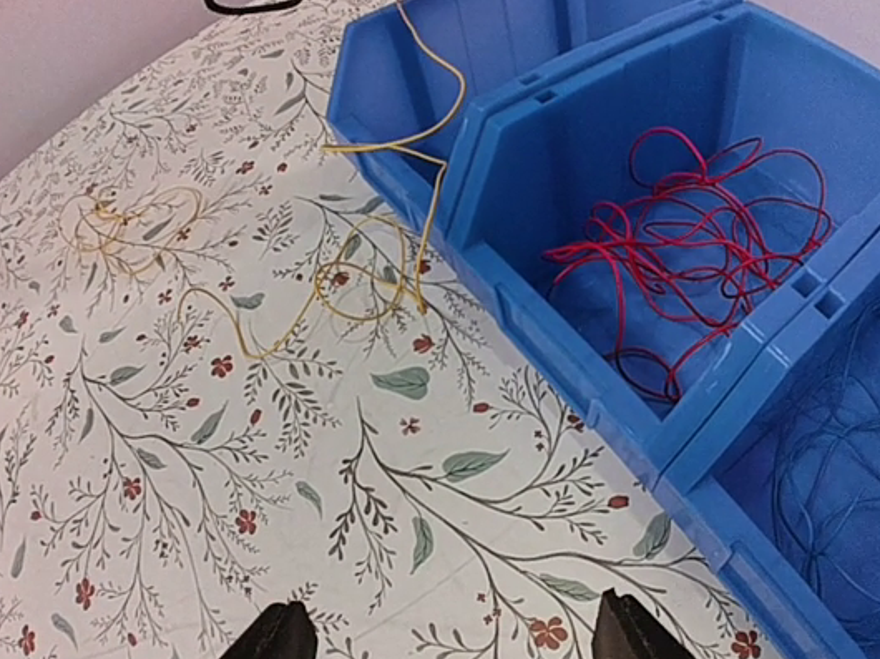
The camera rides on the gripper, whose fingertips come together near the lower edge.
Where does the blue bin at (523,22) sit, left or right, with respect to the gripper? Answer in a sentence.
To bring the tool in line with the blue bin at (523,22), nudge it right.
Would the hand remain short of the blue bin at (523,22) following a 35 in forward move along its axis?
no
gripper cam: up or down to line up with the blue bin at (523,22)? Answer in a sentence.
In my own camera frame, to point at the blue bin at (523,22) I have to go up.
